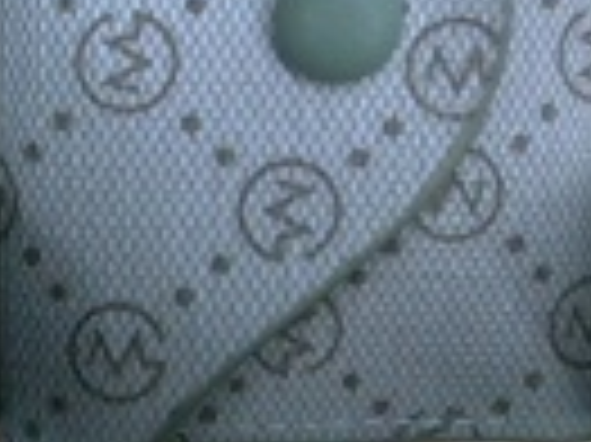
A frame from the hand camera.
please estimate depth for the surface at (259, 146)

82 mm

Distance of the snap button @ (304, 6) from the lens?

79 mm

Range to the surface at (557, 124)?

86 mm

